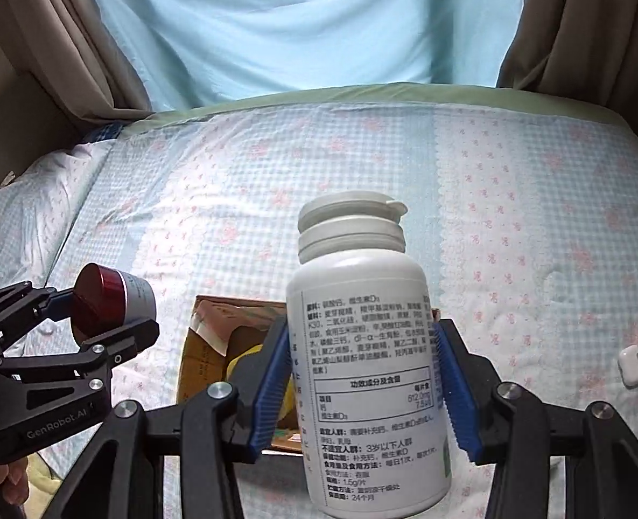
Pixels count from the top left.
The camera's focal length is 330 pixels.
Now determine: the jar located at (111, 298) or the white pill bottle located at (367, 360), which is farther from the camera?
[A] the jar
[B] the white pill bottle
A
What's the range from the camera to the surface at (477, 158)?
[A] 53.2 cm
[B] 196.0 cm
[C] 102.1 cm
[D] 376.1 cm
A
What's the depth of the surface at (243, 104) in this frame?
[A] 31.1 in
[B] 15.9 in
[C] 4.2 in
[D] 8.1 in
A
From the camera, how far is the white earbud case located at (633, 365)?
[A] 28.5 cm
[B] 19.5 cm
A
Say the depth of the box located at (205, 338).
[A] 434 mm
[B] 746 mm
A
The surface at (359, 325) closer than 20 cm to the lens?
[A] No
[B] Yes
B
